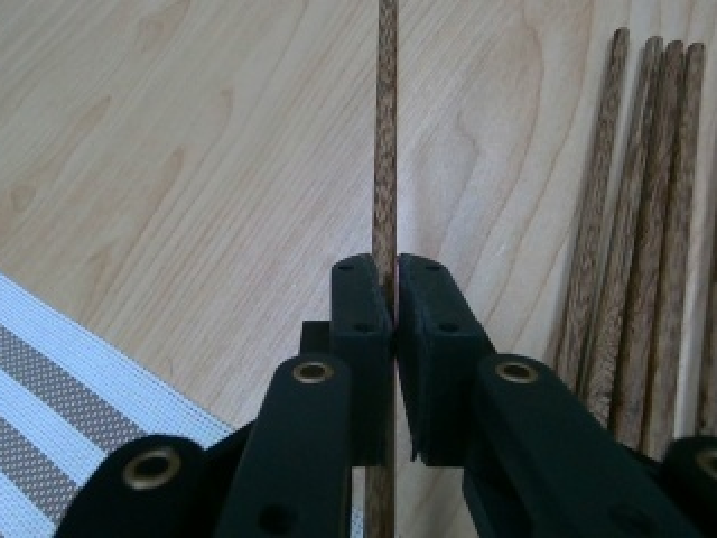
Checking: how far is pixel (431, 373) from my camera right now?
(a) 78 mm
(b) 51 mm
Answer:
a
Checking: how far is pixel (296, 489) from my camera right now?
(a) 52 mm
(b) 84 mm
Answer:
a
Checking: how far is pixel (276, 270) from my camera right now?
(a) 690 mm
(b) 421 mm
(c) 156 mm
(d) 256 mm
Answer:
c
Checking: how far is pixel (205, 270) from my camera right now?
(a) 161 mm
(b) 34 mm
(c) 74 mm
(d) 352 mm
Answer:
a
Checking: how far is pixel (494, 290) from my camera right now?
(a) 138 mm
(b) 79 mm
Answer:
a
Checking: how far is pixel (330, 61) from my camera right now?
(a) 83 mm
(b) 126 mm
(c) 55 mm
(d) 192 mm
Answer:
d
